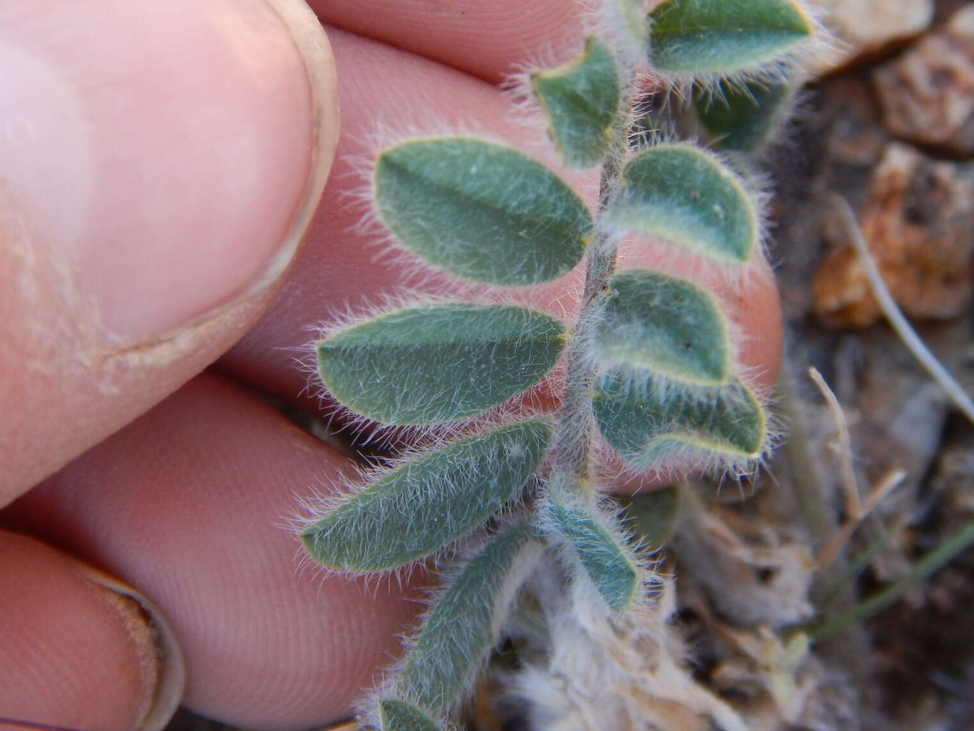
Q1. So how far away from us is the green leaflet located at <438, 360> in this picture? No need to be exact. Spell it out.
A1. two inches

Q2. Depth to the hairy stem located at <580, 339>, please. No need to be exact. Spell it out.
A2. two inches

Q3. Camera-to-dry grass blade located at <962, 394> range? No need to be exact. Spell it out.
A3. three inches

